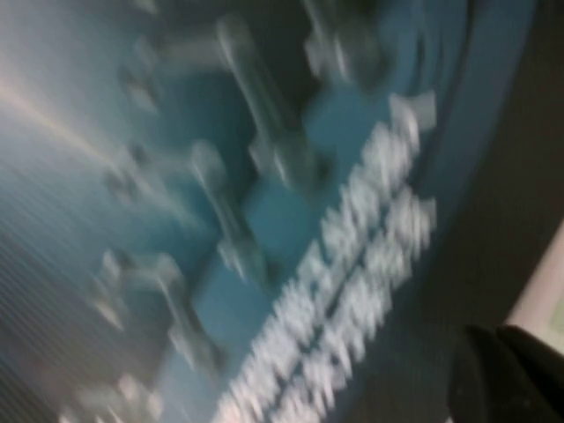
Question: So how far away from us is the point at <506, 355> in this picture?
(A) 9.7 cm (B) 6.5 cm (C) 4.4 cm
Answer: A

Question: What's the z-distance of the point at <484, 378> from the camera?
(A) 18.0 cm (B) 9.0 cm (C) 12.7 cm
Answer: B

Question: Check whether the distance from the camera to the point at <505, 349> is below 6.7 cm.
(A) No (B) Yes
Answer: A

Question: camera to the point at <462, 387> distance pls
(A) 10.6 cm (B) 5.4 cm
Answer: A

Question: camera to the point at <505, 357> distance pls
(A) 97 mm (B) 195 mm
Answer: A

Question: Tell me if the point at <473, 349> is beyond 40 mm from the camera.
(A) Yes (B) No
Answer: A

